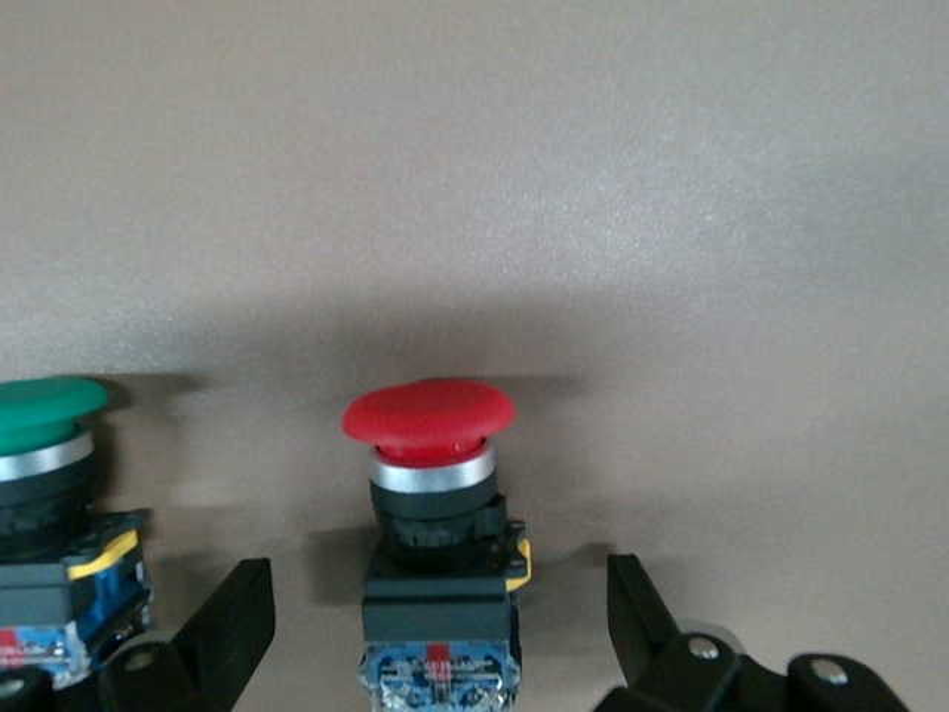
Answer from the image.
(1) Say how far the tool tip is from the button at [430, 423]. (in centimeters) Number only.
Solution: 5.9
